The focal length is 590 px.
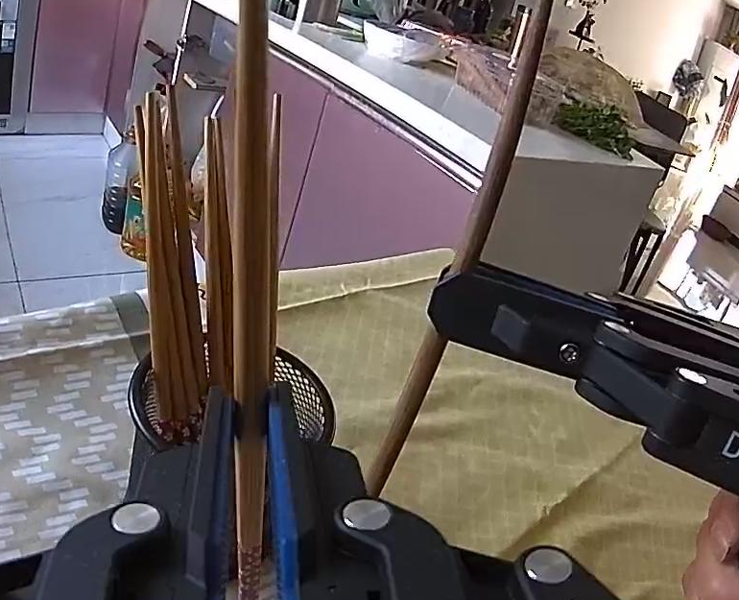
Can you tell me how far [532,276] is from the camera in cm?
100.6

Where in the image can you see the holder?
(301, 400)

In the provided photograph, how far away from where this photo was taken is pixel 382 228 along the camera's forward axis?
39.13 inches

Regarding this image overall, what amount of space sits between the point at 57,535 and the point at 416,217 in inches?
29.94

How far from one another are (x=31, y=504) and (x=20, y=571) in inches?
9.27

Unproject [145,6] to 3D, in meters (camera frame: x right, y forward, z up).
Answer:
(-0.769, 1.818, 1.055)

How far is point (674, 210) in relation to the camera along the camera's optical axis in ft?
17.583

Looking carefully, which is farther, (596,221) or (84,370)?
(596,221)

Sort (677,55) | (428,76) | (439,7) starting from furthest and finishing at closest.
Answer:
(677,55) → (439,7) → (428,76)

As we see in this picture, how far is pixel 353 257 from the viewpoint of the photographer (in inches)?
41.94

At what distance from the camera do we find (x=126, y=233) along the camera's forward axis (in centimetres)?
163.2

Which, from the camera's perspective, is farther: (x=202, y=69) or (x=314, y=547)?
(x=202, y=69)

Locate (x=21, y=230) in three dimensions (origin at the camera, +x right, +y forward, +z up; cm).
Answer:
(-105.5, 157.5, 20.2)

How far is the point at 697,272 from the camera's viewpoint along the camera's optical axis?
4.262 metres

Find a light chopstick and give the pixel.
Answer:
(251, 204)

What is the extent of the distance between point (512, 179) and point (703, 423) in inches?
28.68

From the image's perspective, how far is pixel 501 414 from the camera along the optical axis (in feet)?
1.482

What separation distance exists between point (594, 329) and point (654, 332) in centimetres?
3.9

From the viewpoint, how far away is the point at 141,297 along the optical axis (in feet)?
1.300
